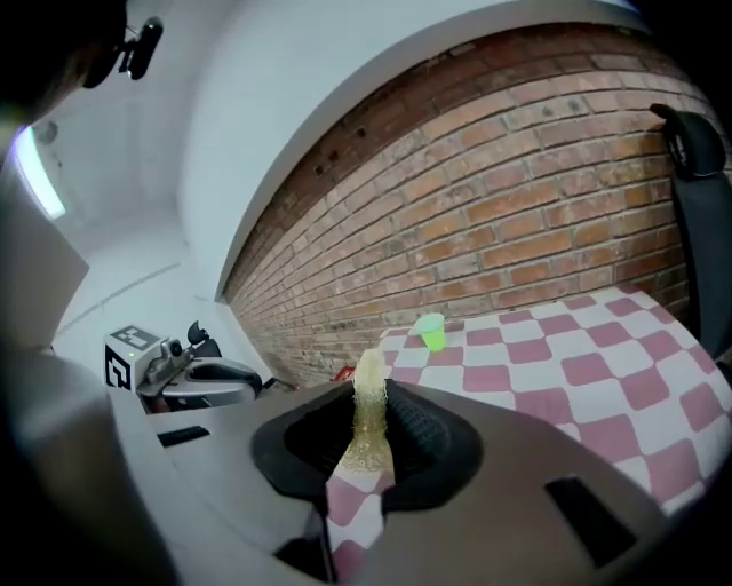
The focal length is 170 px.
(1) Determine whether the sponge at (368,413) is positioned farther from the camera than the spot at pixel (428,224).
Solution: No.
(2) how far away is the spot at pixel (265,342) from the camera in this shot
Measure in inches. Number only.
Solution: 64.9
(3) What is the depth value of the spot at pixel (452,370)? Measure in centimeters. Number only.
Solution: 34.0
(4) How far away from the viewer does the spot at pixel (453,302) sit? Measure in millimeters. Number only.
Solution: 488
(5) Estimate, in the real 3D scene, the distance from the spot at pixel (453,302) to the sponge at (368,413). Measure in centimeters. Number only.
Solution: 47.1
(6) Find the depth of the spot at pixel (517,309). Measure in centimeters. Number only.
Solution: 39.3
